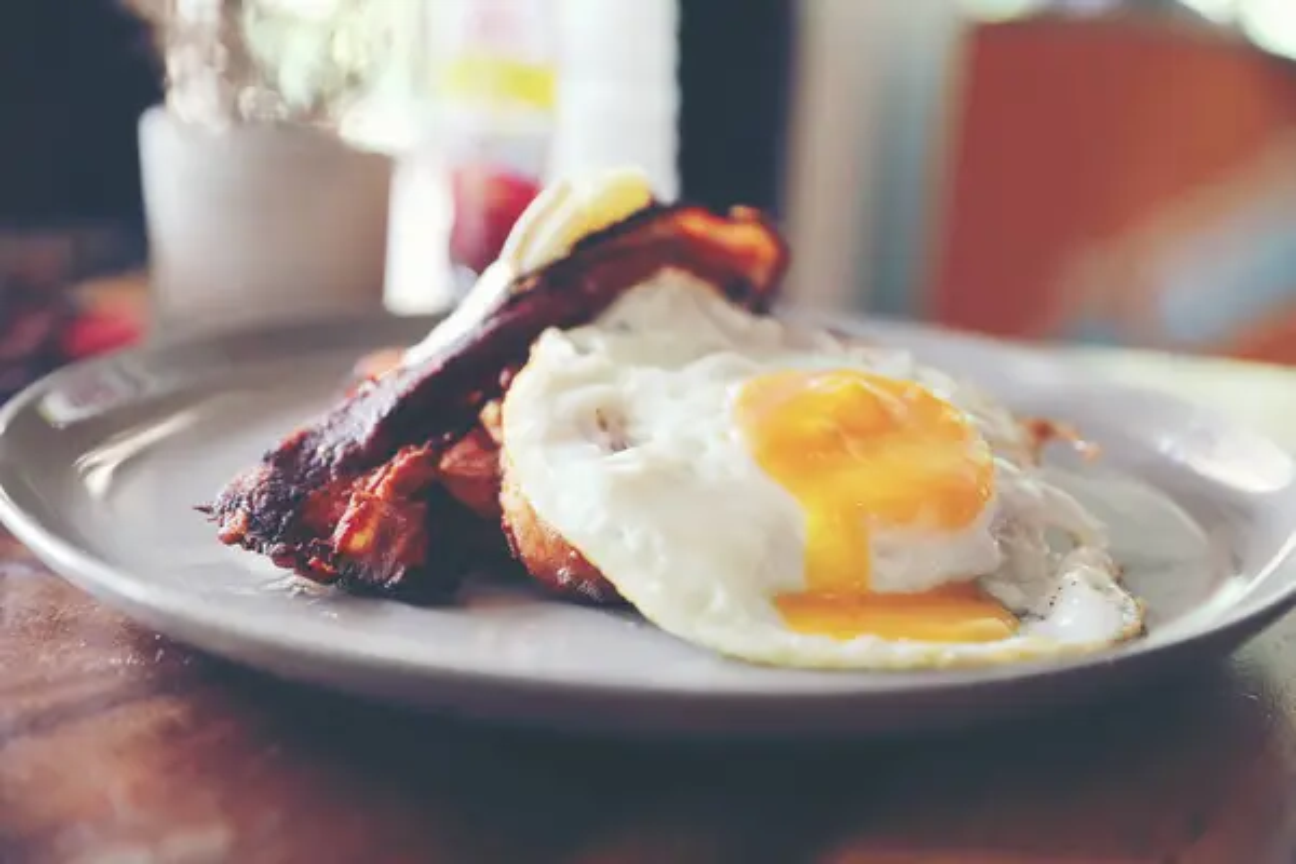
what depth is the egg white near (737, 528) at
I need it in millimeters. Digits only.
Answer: 371
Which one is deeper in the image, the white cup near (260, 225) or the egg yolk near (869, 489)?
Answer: white cup
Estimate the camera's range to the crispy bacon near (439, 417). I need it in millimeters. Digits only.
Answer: 417
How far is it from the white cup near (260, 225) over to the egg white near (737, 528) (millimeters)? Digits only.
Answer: 297
